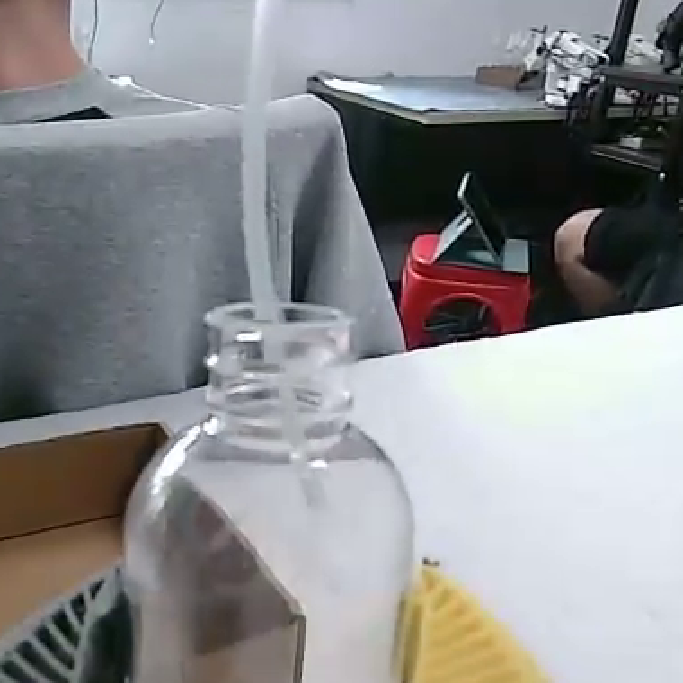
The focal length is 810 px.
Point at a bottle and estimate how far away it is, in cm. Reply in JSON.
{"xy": [275, 493], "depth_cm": 10.6}
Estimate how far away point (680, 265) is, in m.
1.158
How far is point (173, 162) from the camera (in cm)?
47.2
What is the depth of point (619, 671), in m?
0.330
